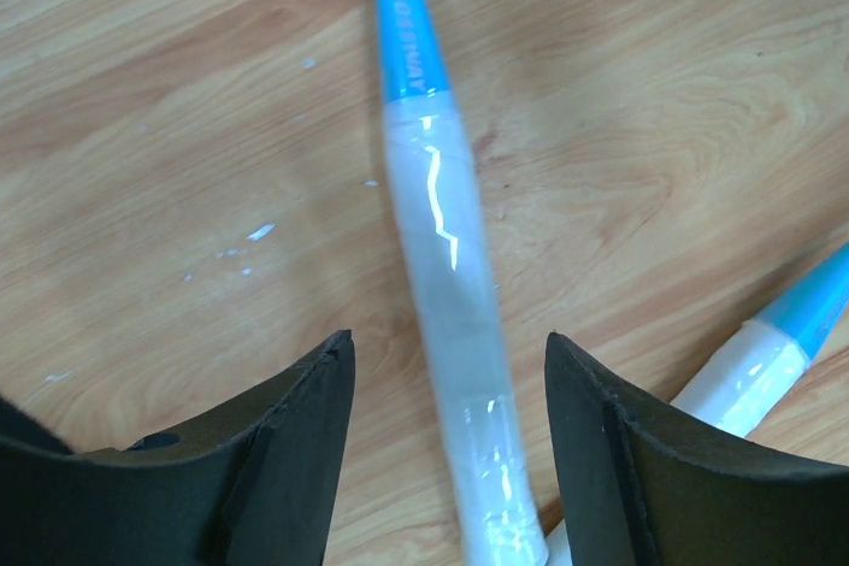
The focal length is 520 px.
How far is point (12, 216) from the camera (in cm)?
15.2
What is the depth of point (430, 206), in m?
0.153
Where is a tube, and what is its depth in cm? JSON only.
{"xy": [428, 155], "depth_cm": 14.9}
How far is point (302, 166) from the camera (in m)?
0.163
